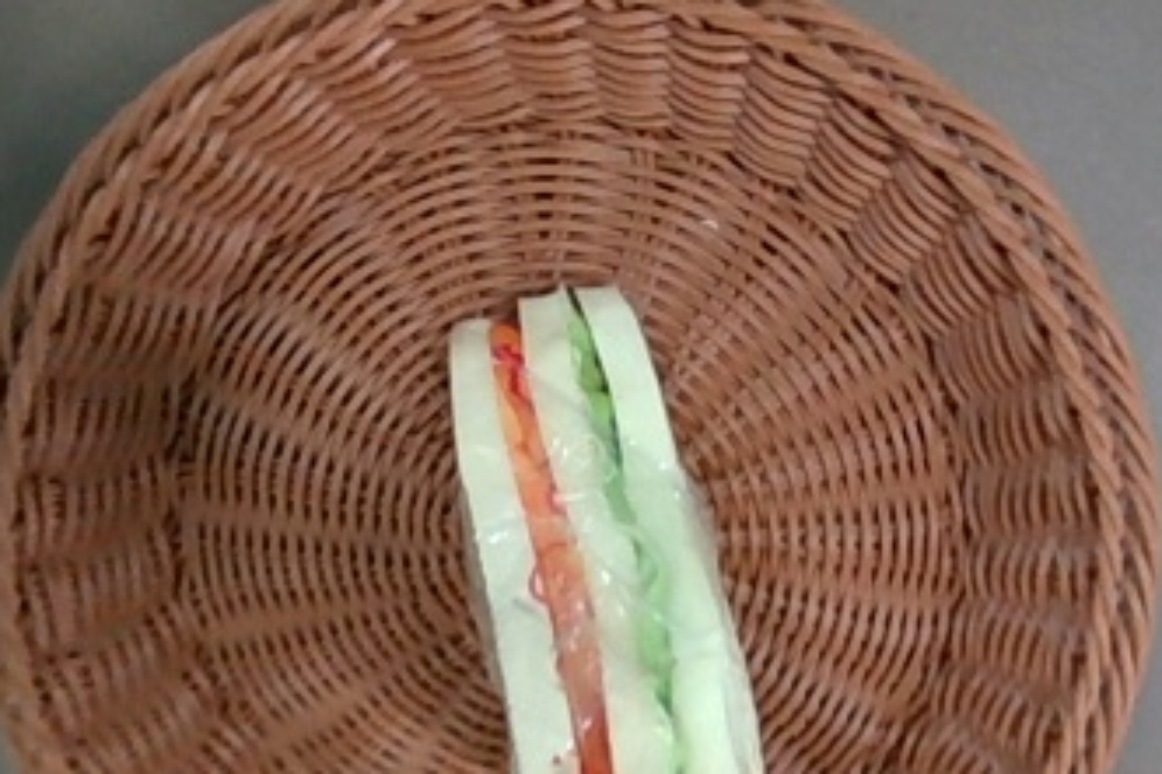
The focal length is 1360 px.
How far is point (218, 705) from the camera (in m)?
0.385
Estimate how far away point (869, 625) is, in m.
0.370
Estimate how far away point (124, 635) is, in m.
0.365
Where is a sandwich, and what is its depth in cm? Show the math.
Pixel: (617, 649)
Endpoints: (487, 633), (720, 583)
Size in the image = sqrt((720 - 487)^2 + (633 - 583)^2) = 238 px
Actual size ≈ 5.1 cm
Depth = focal length * actual size / size in the image = 1360 * 5.1 / 238 = 29.1 cm
